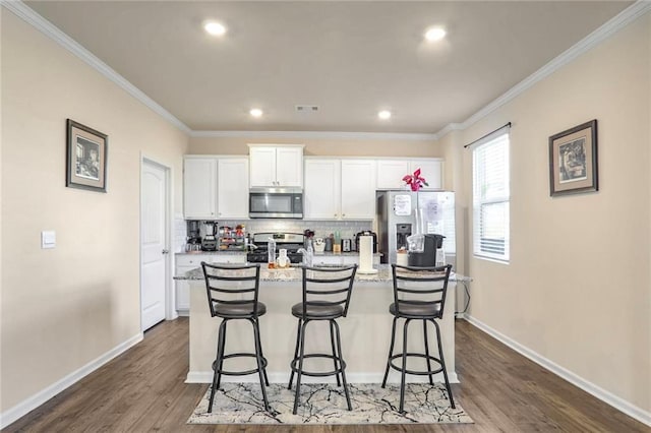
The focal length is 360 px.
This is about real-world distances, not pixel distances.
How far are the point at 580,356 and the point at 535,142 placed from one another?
6.20 ft

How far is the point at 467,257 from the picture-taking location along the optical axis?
477cm

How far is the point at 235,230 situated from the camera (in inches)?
211

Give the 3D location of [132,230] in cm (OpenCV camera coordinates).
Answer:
(-202, 14, 371)

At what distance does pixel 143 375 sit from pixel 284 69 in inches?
115

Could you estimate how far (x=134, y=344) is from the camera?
3727mm

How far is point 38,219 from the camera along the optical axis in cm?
248

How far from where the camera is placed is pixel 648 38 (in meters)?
2.25

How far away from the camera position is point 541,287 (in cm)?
326

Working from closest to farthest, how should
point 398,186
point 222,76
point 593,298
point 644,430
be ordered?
point 644,430
point 593,298
point 222,76
point 398,186

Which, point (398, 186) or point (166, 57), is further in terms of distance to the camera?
point (398, 186)

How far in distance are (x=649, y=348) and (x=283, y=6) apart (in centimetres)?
320

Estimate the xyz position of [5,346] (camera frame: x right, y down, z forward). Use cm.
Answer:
(-201, 81, 223)

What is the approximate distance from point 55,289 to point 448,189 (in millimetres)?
4620

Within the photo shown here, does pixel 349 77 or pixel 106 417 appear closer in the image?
pixel 106 417

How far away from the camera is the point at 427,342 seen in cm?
288

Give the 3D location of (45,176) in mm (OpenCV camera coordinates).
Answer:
(-2004, -287, 2539)

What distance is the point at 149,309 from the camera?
4.25 meters

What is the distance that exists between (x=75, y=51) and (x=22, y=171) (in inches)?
43.9

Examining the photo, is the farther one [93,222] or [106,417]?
[93,222]

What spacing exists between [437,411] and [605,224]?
1796 mm

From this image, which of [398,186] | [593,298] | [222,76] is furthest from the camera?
[398,186]

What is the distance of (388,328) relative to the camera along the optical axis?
9.54 ft
